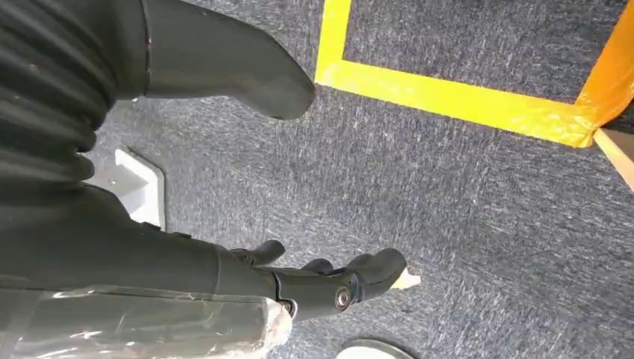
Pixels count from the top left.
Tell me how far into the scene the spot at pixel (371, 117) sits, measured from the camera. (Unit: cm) ~65.7 centimeters
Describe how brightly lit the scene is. brightly lit
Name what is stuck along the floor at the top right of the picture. yellow tape
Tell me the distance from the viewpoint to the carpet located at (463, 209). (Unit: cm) ~60.9 centimeters
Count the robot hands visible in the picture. one
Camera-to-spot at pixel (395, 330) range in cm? ~77.5 centimeters
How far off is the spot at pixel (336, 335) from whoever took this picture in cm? ~88.6 centimeters
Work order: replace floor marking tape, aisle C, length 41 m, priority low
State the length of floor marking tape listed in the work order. 41 m
